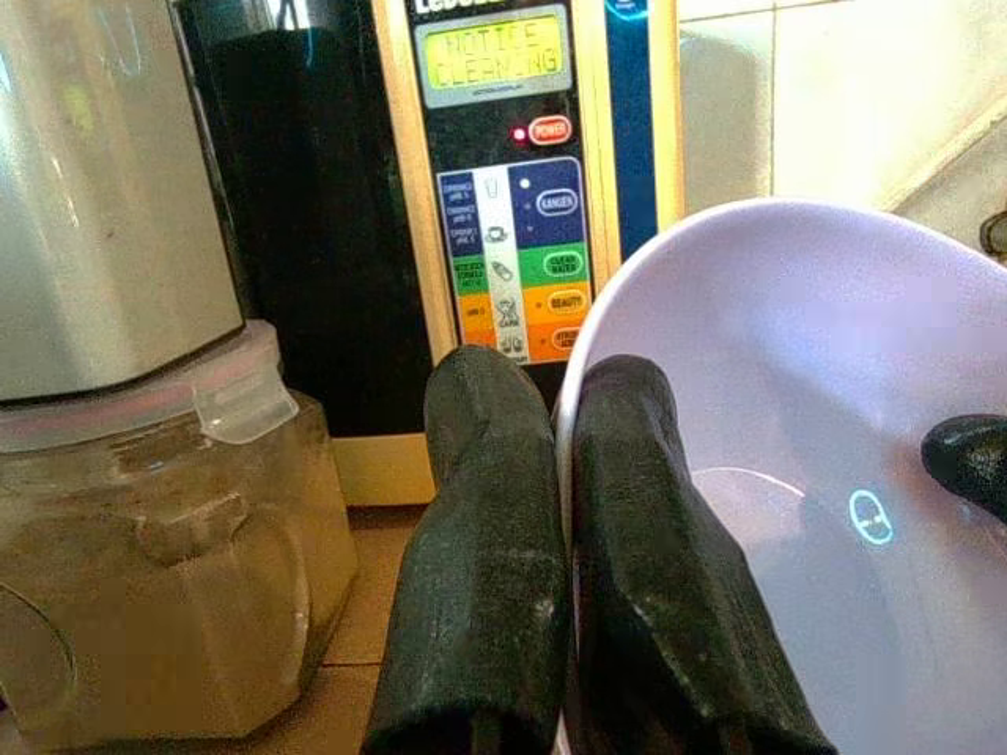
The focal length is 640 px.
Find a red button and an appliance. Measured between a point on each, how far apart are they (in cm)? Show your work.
Red button: pixel (549, 129), depth ≈ 29.4 cm
Appliance: pixel (535, 206), depth ≈ 30.5 cm
Difference in the image plane ≈ 3.3 cm
Depth difference = 30.5 − 29.4 = 1.1 cm
Distance = √(difference in the image plane² + depth difference²) = √(3.3² + 1.1²) = 3.5 cm
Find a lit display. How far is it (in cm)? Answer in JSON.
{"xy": [491, 52], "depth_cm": 28.3}
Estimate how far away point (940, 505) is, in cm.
15.6
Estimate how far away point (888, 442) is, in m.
0.161
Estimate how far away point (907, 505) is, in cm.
15.9
